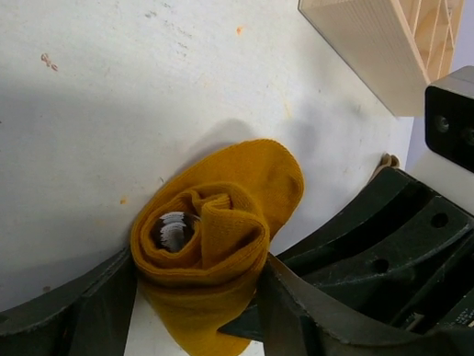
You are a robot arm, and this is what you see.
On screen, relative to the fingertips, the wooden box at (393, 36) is higher.
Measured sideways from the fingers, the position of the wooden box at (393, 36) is 0.128 metres right.
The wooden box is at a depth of 0.242 metres.
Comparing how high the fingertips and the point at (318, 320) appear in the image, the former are higher.
